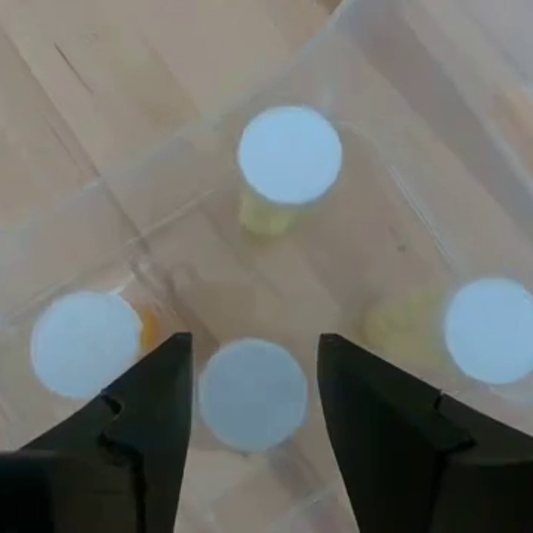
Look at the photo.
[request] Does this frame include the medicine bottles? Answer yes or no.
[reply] Yes
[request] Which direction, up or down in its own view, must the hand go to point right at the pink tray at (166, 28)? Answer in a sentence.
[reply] I don't see the pink tray anywhere in the frame.
